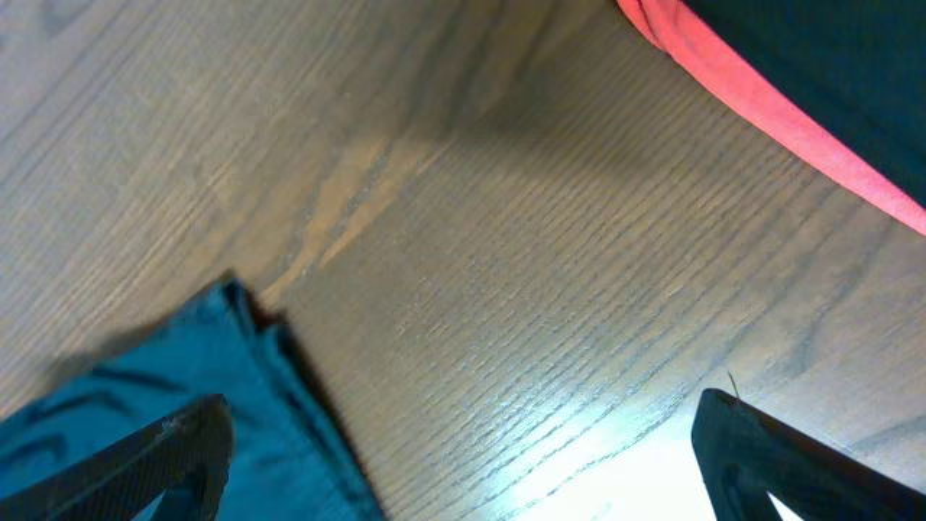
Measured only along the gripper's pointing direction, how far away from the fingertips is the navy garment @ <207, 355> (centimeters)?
roughly 16.1 centimeters
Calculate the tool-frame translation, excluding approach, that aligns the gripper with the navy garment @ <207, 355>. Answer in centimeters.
15.4 centimeters to the left, 10.0 centimeters down
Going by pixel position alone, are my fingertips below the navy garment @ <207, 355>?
yes
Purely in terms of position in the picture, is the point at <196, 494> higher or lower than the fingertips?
lower
